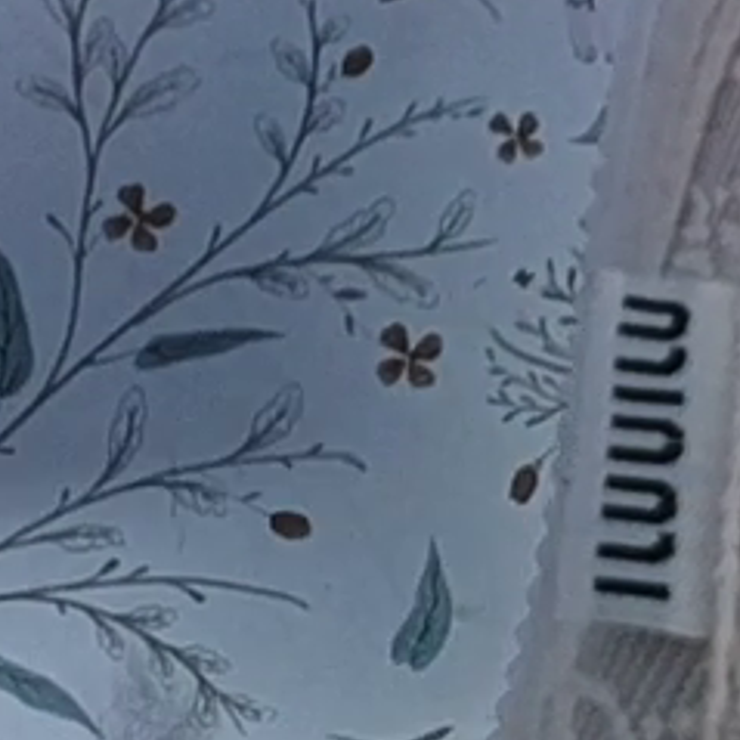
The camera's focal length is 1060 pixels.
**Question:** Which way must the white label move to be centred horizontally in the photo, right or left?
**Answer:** Left.

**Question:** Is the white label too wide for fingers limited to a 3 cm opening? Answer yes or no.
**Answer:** No.

